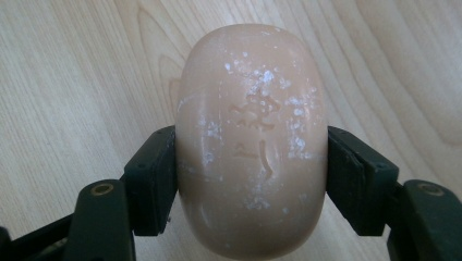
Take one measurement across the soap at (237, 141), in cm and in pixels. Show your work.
Physical size ~ 5.4 cm
Edges: (175, 141), (327, 141)
Size in pixels = 327 - 175 = 152 px
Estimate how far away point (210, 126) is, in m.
0.078
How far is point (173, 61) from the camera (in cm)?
13.3
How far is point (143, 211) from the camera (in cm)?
6.8
